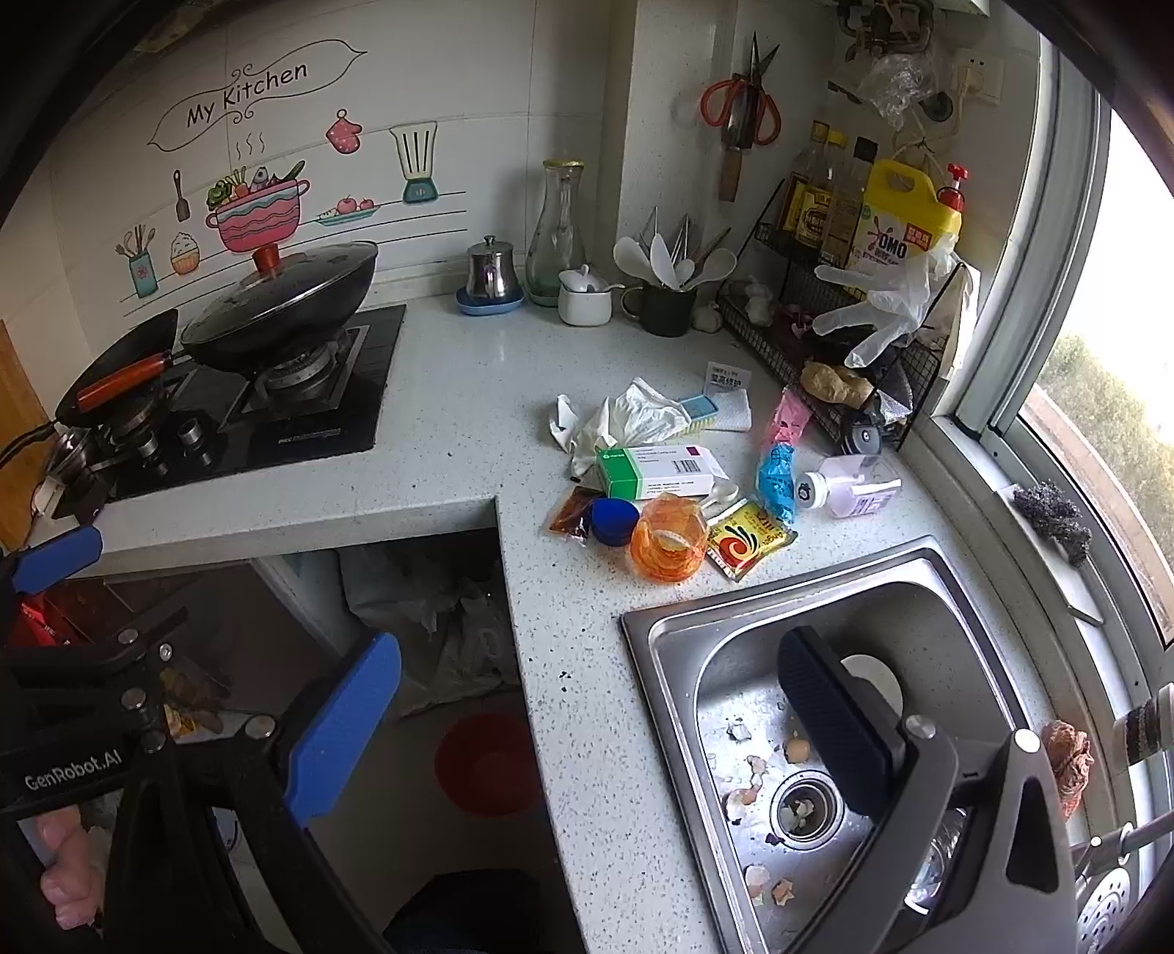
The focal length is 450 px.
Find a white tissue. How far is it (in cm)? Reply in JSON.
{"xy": [637, 419], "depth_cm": 46.5}
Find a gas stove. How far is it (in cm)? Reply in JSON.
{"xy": [210, 422], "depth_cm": 47.5}
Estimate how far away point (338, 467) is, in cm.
44.2
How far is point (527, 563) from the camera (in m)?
0.38
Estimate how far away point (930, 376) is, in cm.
44.6
